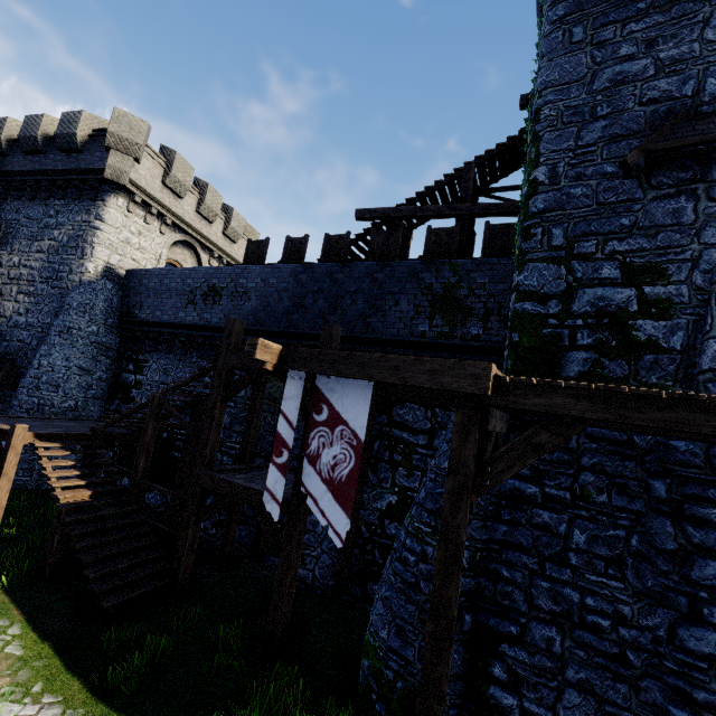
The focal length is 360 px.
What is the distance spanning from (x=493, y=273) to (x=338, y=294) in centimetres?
492

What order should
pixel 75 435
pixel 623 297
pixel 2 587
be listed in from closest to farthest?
1. pixel 623 297
2. pixel 2 587
3. pixel 75 435

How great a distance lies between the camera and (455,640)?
5.73 meters

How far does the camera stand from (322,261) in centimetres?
1381

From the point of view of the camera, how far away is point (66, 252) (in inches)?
651

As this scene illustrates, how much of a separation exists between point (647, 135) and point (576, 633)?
29.4 feet

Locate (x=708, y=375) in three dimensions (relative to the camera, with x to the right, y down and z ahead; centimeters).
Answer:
(561, 28, 572)

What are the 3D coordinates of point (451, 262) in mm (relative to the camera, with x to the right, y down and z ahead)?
(2777, -2843, 10641)

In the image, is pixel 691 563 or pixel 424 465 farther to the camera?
pixel 424 465

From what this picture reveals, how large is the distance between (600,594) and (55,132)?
25.3 metres

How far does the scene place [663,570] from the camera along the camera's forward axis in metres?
5.21

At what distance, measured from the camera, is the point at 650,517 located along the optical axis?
218 inches

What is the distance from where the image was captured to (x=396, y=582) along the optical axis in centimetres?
647

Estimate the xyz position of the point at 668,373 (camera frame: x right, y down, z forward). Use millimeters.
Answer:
(5322, 259, 6137)

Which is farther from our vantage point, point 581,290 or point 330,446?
point 581,290

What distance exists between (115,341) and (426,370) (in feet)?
56.3

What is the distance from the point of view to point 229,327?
9.61 metres

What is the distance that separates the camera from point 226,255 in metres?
23.9

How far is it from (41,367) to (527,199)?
731 inches

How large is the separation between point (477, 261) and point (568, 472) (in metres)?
6.33

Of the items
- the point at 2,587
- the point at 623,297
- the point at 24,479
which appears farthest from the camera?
the point at 24,479

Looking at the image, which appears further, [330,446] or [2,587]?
[2,587]

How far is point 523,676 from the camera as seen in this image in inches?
212
